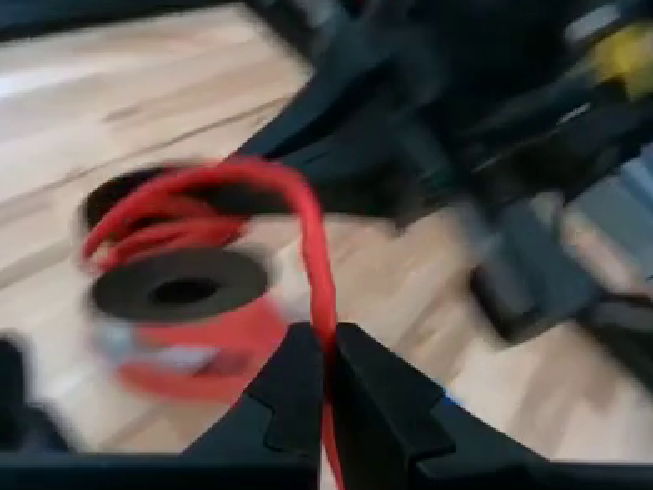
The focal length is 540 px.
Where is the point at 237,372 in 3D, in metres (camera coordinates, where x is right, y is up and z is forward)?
(-0.050, -0.071, 0.295)

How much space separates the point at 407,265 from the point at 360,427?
426 millimetres

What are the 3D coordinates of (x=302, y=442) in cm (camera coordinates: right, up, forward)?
(-0.3, -2.2, 6.0)

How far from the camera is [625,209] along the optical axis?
2.78 metres

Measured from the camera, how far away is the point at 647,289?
26.39 inches

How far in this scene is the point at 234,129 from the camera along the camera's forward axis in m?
0.49

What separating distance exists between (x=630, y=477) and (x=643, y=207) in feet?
10.66

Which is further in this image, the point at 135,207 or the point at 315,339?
the point at 135,207

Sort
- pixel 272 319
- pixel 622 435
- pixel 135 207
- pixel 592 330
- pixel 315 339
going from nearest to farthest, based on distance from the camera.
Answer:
1. pixel 315 339
2. pixel 135 207
3. pixel 272 319
4. pixel 622 435
5. pixel 592 330

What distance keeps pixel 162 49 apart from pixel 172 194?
0.38 metres

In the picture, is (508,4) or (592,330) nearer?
(508,4)

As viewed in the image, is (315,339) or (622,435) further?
(622,435)

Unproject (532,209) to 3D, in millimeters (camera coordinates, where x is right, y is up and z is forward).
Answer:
(60, 10, 167)

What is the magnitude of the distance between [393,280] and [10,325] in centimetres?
30.2

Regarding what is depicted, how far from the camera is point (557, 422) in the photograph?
1.536 ft

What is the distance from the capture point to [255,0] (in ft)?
2.04

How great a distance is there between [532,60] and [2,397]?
266 mm

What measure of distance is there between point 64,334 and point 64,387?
0.03 metres

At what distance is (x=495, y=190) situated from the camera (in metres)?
0.18

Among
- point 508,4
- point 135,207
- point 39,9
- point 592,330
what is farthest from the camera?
point 592,330

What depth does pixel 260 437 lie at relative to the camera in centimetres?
6.0

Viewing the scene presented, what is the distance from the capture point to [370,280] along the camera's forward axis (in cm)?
46.0

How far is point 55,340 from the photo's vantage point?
11.69 inches
